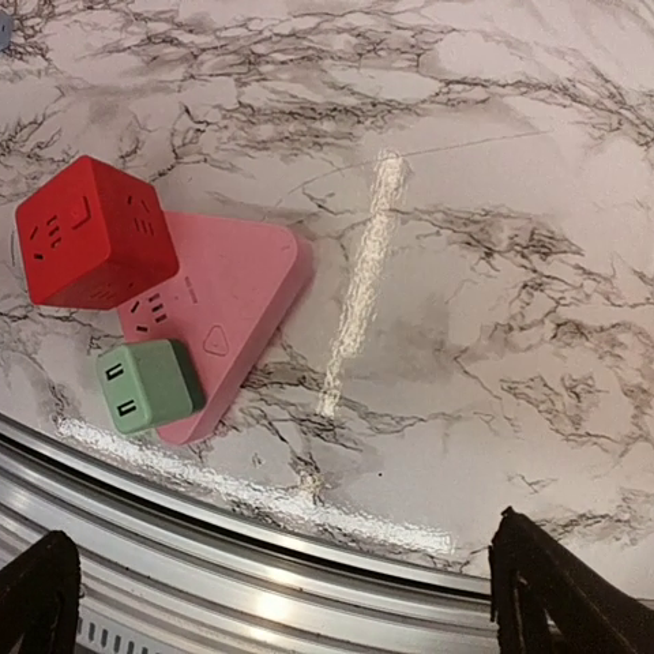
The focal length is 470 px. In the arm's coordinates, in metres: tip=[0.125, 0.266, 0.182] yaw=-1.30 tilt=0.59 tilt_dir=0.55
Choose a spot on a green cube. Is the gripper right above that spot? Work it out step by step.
Green cube: pixel (150, 380)
Going straight down, the gripper lands at: (331, 446)
Gap right in the image ≈ -0.078 m
Gap up in the image ≈ 0.039 m
Image right, in the arm's axes = (cos(yaw), sin(yaw)) = (cos(-1.30), sin(-1.30)) = (0.267, -0.964)
Image up, in the arm's axes = (-sin(yaw), cos(yaw)) = (0.964, 0.267)
Move = gap right * image right + gap up * image up = -0.078 * (0.267, -0.964) + 0.039 * (0.964, 0.267) = (0.017, 0.086) m
Target = tip + move = (0.125, 0.266) + (0.017, 0.086) = (0.142, 0.352) m
Distance to move = sqrt(0.017^2 + 0.086^2) = 0.088 m
Lined up (within 0.02 m)? 0.088 >= 0.02, so no
